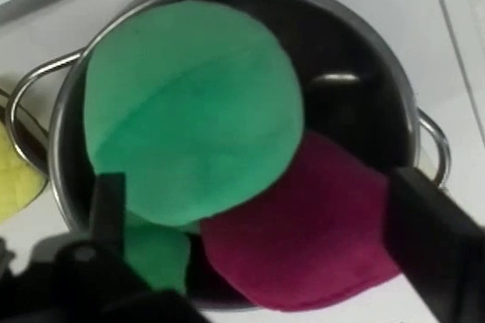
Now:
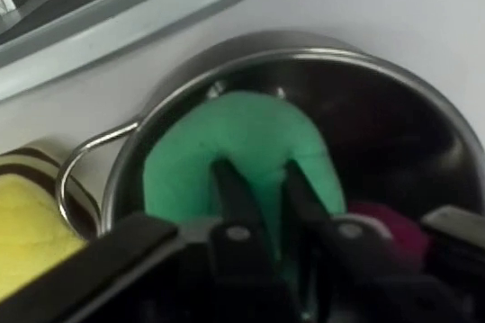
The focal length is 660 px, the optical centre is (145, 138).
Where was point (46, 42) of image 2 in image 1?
out of view
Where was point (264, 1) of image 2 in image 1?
out of view
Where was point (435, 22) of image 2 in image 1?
out of view
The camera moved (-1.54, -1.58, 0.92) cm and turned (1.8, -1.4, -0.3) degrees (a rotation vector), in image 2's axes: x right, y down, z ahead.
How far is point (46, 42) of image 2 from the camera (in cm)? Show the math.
In image 1: out of view, so can't triangulate
Estimated depth ≈ 20.7 cm
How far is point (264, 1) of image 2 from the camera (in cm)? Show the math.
In image 1: out of view, so can't triangulate
Estimated depth ≈ 23.4 cm
